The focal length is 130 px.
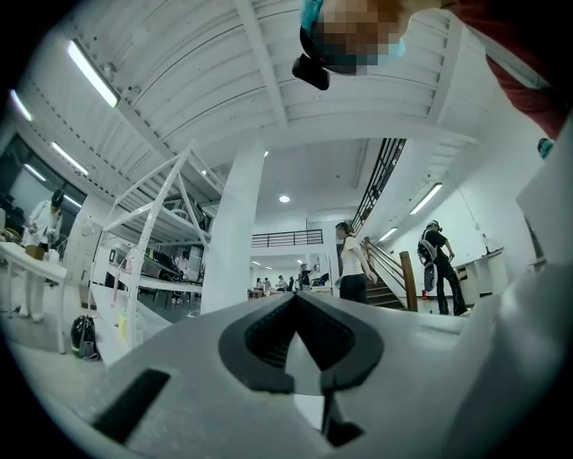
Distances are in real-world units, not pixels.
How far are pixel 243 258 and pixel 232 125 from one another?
190.0cm

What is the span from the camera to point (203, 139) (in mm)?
1771

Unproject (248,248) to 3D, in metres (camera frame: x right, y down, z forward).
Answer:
(-0.326, 0.169, 1.031)

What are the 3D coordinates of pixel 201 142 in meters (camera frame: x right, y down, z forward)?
(-1.478, -1.437, 1.811)

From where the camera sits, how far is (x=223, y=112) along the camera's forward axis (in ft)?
4.60

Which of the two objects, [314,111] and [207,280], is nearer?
[207,280]

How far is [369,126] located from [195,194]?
6.524 feet

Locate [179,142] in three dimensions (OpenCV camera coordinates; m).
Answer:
(-1.942, -1.489, 1.750)

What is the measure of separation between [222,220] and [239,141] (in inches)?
55.35

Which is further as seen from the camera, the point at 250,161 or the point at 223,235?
the point at 250,161

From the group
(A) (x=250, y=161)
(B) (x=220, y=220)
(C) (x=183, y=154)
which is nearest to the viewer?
(C) (x=183, y=154)

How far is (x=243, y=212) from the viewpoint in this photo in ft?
3.39

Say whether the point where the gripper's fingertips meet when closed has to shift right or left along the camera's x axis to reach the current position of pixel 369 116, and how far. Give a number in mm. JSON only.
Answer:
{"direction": "right", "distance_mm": 967}

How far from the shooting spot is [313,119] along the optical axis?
1395mm

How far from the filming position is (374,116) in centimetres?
121.9

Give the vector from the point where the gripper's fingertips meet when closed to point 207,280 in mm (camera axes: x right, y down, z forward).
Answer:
(-565, 303, 685)

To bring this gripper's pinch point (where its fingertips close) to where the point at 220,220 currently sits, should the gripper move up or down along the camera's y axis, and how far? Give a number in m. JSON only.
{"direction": "up", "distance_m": 0.103}

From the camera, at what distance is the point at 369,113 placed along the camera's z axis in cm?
122.8

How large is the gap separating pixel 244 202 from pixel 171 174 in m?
0.56

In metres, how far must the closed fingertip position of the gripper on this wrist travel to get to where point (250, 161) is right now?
1.35

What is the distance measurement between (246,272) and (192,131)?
232.1 cm

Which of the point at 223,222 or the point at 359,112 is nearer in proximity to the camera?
the point at 223,222

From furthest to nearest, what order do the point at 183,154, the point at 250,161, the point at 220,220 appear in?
1. the point at 250,161
2. the point at 220,220
3. the point at 183,154

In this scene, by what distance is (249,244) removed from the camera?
104.9cm

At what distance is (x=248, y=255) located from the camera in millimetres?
1022

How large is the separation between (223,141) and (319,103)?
145.4 cm

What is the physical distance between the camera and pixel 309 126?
143.9 cm
